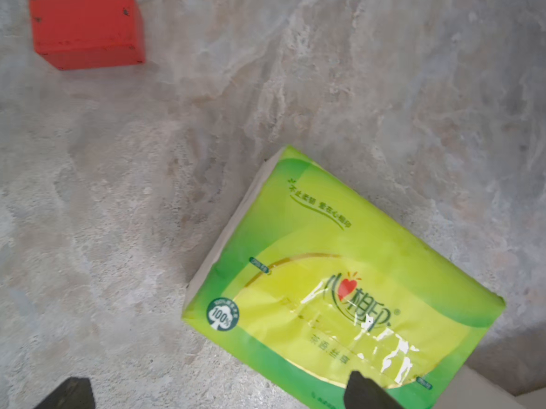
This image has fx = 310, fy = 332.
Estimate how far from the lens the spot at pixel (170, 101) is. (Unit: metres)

0.193 metres.

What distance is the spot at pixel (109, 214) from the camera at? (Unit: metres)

0.190 metres.

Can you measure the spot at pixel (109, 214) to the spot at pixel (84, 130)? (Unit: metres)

0.052 metres.

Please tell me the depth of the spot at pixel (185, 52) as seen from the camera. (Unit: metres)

0.192 metres.

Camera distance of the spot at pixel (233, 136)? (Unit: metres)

0.202 metres.

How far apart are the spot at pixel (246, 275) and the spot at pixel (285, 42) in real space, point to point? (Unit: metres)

0.142 metres.

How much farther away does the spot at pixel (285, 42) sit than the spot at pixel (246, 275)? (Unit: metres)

0.058 metres.

